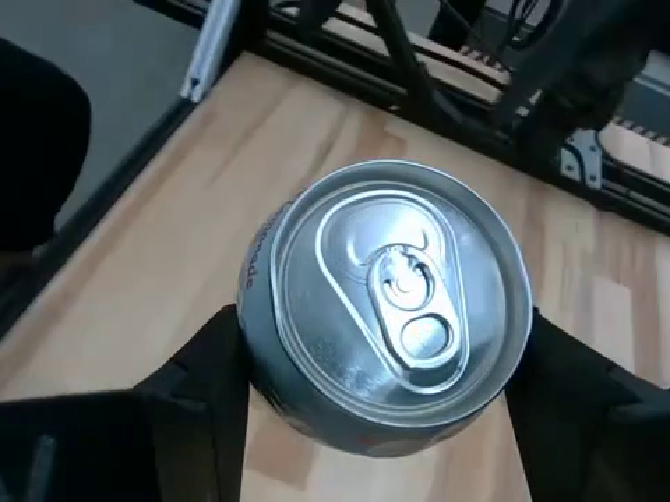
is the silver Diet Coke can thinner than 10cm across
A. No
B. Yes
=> B
